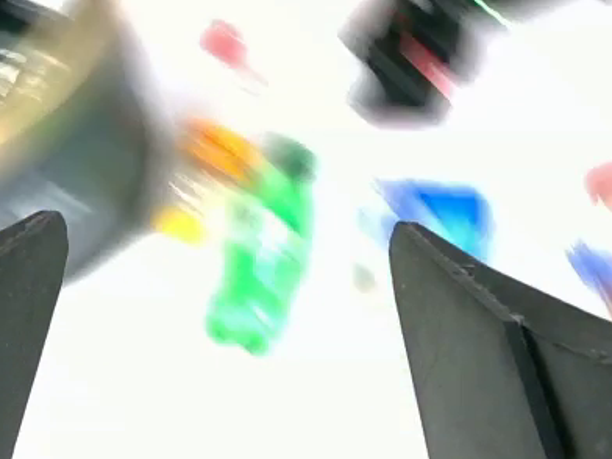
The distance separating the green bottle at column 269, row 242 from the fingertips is 27.3 centimeters.
